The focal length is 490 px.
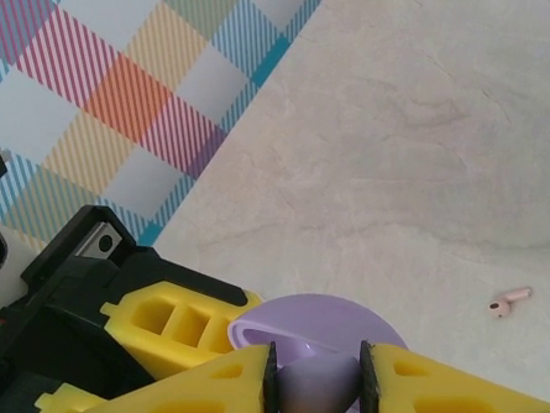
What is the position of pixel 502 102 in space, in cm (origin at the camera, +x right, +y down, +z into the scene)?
(20.5, -9.4, 41.9)

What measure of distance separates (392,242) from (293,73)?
1.029 feet

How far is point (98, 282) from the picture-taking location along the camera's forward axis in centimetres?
14.5

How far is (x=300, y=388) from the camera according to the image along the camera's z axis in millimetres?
88

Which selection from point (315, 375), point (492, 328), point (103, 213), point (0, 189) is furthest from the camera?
point (0, 189)

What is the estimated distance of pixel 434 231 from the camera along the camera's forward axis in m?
0.41

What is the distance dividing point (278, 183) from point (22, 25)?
340mm

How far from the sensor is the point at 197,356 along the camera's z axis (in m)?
0.13

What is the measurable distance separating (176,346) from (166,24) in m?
0.59

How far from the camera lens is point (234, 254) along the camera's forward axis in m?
0.56

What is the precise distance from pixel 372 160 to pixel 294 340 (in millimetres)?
404

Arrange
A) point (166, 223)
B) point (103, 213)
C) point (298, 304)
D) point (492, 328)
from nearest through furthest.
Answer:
point (298, 304)
point (103, 213)
point (492, 328)
point (166, 223)

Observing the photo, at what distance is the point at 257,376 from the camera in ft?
0.25

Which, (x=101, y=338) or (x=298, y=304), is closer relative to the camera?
(x=298, y=304)

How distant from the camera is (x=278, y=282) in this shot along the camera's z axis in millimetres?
501

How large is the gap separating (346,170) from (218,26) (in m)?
0.32

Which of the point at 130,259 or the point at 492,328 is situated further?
the point at 492,328

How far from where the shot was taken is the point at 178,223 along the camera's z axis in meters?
0.67

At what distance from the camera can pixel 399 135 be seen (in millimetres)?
481

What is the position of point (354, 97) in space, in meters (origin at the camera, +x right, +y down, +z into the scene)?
(0.091, -0.126, 0.550)

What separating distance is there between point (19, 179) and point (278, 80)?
352 mm

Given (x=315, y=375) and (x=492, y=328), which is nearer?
(x=315, y=375)

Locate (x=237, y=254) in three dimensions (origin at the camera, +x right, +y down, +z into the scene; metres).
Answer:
(-0.041, 0.054, 0.561)
